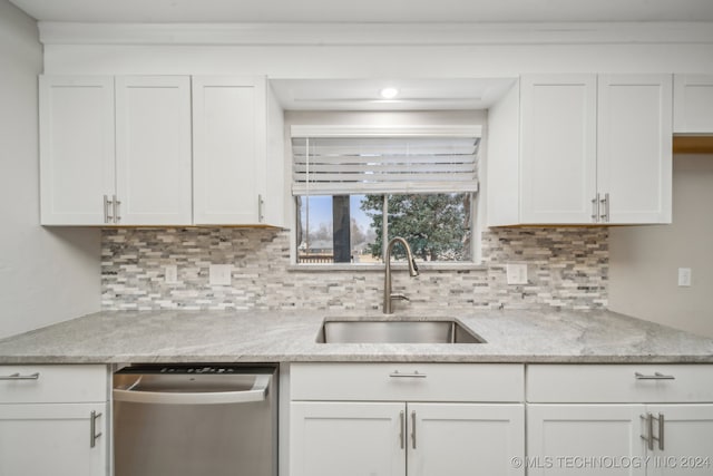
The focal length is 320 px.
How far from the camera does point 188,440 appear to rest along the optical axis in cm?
120

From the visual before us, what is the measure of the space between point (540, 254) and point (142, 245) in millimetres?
2389

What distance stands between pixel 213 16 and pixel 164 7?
21 centimetres

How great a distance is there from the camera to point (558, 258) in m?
1.92

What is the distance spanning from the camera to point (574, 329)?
150 cm

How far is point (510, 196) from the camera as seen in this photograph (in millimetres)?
1680

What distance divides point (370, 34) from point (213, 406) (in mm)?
1798

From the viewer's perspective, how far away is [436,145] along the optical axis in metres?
2.00

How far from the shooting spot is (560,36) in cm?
159

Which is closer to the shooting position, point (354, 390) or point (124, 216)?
point (354, 390)

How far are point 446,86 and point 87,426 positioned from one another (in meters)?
2.17

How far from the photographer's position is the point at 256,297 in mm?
1917

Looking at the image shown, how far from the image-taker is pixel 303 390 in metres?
1.23

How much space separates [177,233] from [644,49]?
8.82 feet

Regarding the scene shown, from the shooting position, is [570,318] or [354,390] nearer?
[354,390]

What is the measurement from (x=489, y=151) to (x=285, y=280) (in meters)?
1.44

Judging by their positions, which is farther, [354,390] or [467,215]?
[467,215]

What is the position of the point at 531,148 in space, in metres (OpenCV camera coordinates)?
(0.87, -0.44, 1.59)

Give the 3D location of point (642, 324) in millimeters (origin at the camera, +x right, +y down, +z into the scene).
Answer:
(1426, 434, 1601)

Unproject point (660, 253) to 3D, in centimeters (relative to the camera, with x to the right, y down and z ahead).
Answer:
(180, 9, 190)

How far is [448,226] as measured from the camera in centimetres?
206
